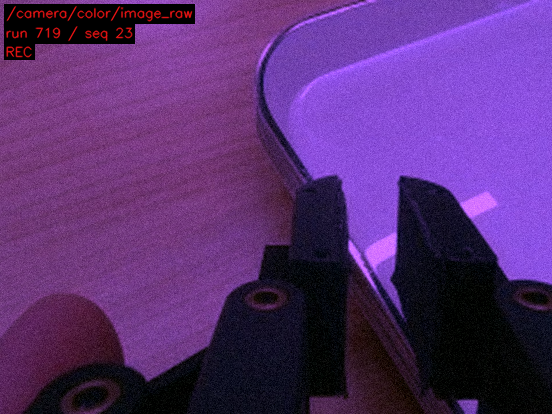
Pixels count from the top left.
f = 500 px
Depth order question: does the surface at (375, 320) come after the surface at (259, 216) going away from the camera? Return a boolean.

False

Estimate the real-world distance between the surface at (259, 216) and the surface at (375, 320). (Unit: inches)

2.2

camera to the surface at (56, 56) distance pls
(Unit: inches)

6.9

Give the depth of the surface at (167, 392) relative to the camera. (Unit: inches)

2.6

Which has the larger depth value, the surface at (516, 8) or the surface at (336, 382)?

surface at (516, 8)

